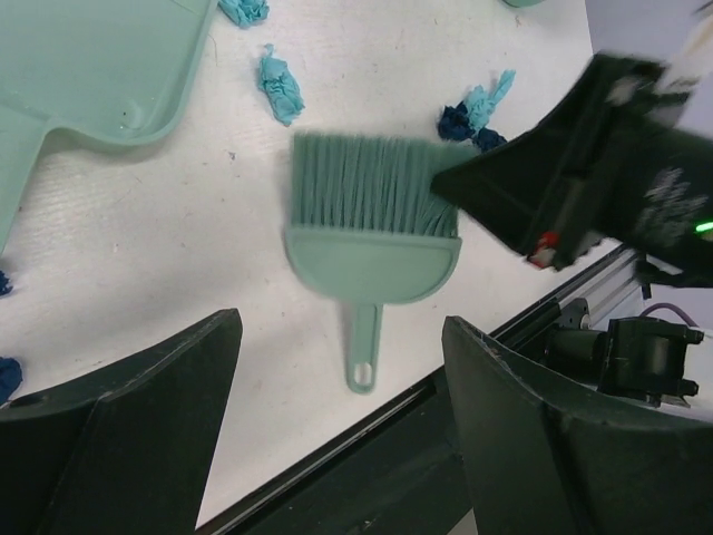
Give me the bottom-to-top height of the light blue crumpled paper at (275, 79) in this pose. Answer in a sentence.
It stands 1.8 centimetres high.
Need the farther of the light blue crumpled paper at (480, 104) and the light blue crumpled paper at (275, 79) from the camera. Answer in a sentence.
The farther one is the light blue crumpled paper at (480, 104).
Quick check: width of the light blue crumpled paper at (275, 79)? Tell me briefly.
About 2.3 centimetres.
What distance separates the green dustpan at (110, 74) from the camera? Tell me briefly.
About 24.7 centimetres from the camera.
